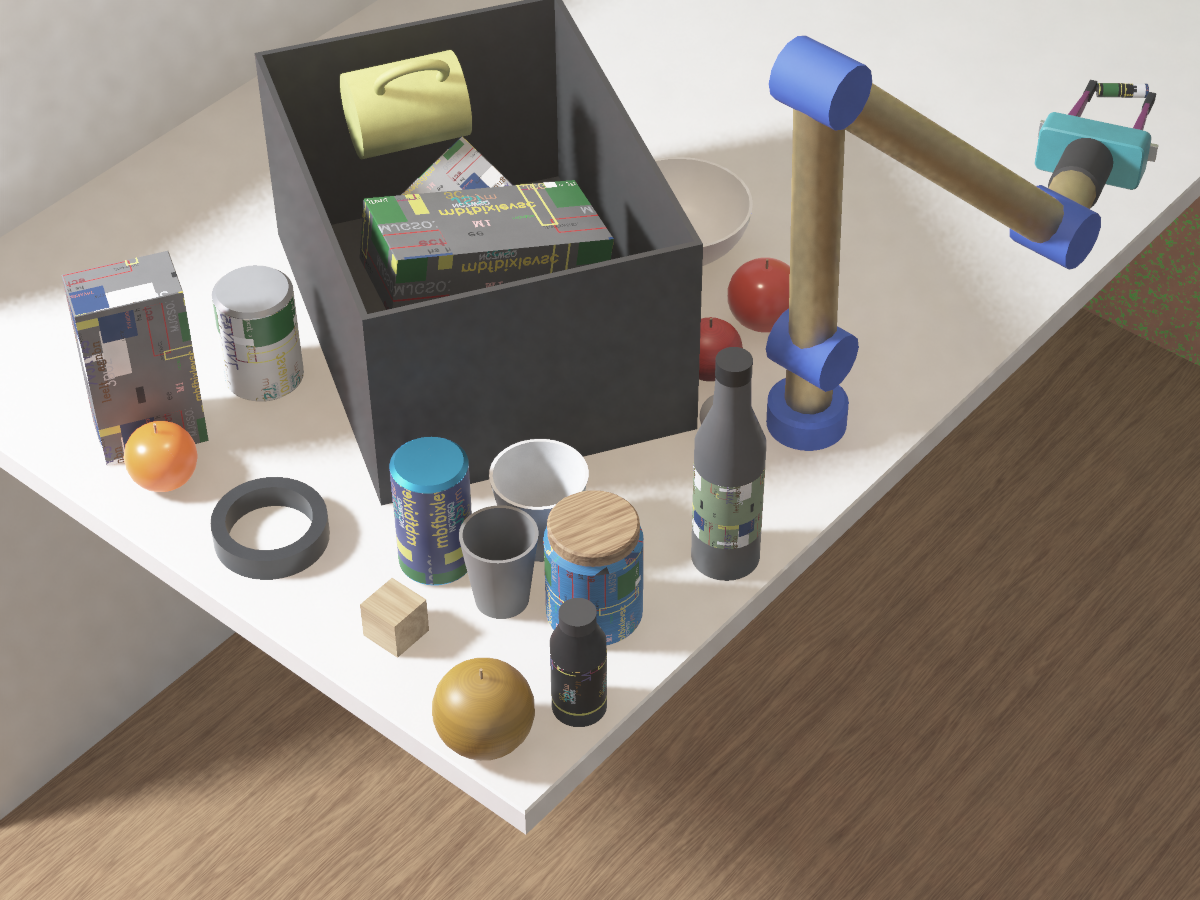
A straight line from the cup at x=499, y=558 to the can at x=258, y=333 would be 32 centimeters long.
Pixel x=411, y=134 sits 219 centimeters from the camera.
The battery at x=1122, y=90 and pixel x=700, y=117 are 44 centimeters apart.
Along the camera's viewing axis, the can at x=258, y=333 is 215 centimeters out.
Pixel x=724, y=355 lies at roughly 191 centimeters from the camera.
The distance from the camera to the box at x=135, y=349 is 207 centimeters.
As far as I can tell, the battery at x=1122, y=90 is 235 centimeters from the camera.
